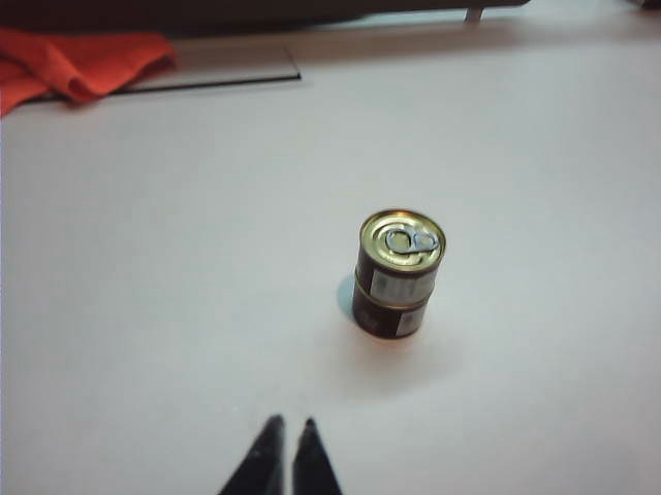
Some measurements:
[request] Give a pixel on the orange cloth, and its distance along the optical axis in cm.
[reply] 77,61, 53.3 centimetres
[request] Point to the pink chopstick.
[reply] I can't answer that: there isn't a pink chopstick in the photo.
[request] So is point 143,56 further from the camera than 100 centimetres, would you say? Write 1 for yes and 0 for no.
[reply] 0
